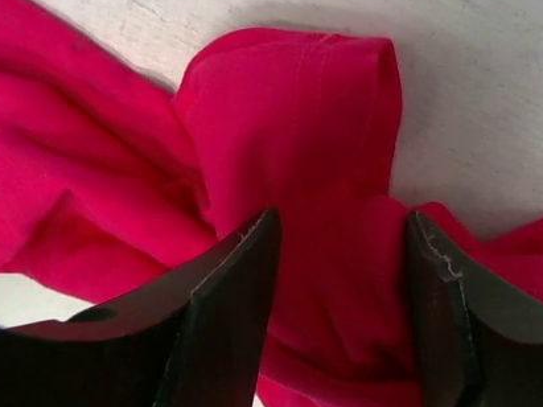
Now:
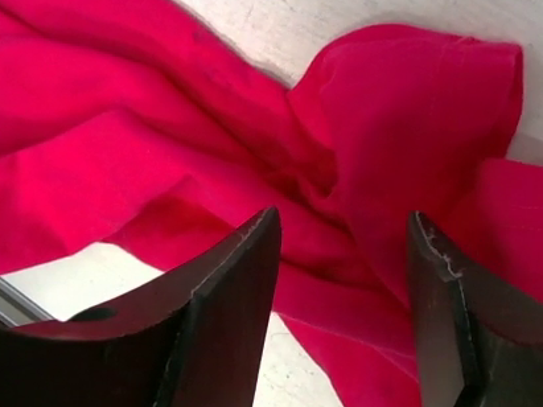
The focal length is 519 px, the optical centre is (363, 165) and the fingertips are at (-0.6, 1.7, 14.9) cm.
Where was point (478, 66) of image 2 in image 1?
[341, 66]
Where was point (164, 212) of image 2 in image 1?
[63, 230]
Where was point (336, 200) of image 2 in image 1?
[218, 213]
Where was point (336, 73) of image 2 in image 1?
[204, 84]
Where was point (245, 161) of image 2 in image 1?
[137, 173]
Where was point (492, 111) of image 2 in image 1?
[362, 112]
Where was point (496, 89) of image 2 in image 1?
[362, 88]
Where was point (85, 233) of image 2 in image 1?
out of view
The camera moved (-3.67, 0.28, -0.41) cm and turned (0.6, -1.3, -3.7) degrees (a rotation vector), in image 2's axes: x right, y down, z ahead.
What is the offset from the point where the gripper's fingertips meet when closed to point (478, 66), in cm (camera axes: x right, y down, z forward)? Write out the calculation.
In image 1: (341, 66)
Lens distortion: small
Without the rotation = (341, 66) rotated by (-0.6, 1.3, 3.7) degrees = (359, 71)
Shift in x = 359 - 478 = -119 px
Pixels from centre = 359 - 363 = -4 px
Depth = (focal length * move right - pixels from centre * move ahead) / shift = (519 * (-3.67) - (-4) * (-0.41)) / (-119) = (-1904.73 - 1.64) / (-119) = -1906.37 / (-119) = 16.0 cm
Right of the camera = (x - centre x) * depth / focal length = (478 - 363) * 16.0 / 519 = 3.5 cm
Down from the camera = (y - centre y) * depth / focal length = (66 - 165) * 16.0 / 519 = -3.1 cm
Offset = (right, down, depth) - fingertips = (3.5, -3.1, 16.0) - (-0.6, 1.7, 14.9) = (4.1, -4.8, 1.1) cm
Would closing now pinch that exact spot? no
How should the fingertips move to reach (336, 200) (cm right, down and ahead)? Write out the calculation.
In image 1: (218, 213)
Lens distortion: small
Without the rotation = (218, 213) rotated by (-0.6, 1.3, 3.7) degrees = (228, 209)
Shift in x = 228 - 336 = -108 px
Pixels from centre = 228 - 363 = -135 px
Depth = (focal length * move right - pixels from centre * move ahead) / shift = (519 * (-3.67) - (-135) * (-0.41)) / (-108) = (-1904.73 - 55.35) / (-108) = -1960.08 / (-108) = 18.1 cm
Right of the camera = (x - centre x) * depth / focal length = (336 - 363) * 18.1 / 519 = -0.9 cm
Down from the camera = (y - centre y) * depth / focal length = (200 - 165) * 18.1 / 519 = 1.2 cm
Offset = (right, down, depth) - fingertips = (-0.9, 1.2, 18.1) - (-0.6, 1.7, 14.9) = (-0.3, -0.5, 3.2) cm
Would closing now pinch that exact spot? no
